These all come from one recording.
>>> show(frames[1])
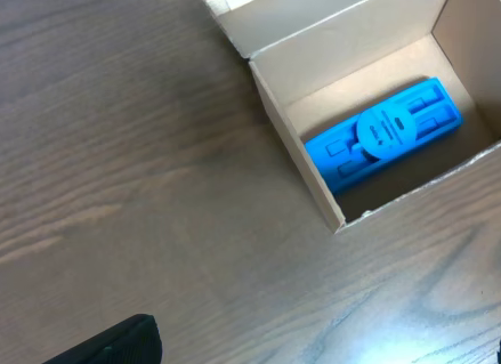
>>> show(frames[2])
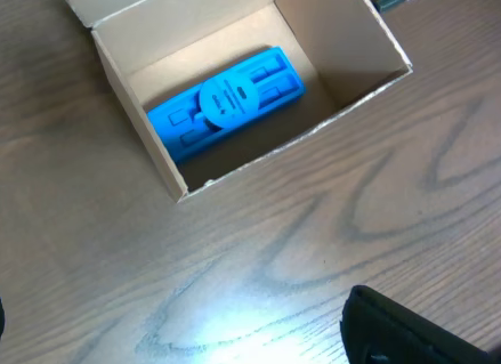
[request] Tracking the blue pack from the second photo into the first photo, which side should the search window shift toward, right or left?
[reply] Right
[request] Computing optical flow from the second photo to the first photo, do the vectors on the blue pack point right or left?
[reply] Right
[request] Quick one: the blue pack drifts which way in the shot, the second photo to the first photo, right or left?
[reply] Right
